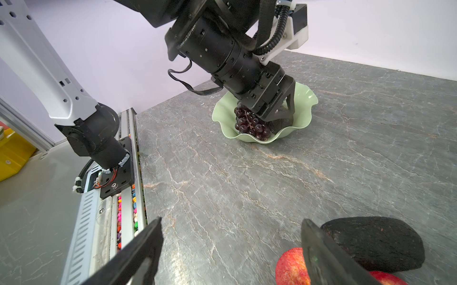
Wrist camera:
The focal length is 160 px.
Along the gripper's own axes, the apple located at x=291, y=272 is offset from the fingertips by 2.5 in to the right, 3.9 in down and 0.9 in forward.
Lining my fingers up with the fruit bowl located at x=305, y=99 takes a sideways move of 6.6 in to the right.
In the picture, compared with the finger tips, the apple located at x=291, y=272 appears lower.
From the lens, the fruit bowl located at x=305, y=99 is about 13.7 in away.
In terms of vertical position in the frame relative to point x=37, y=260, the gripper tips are further up.
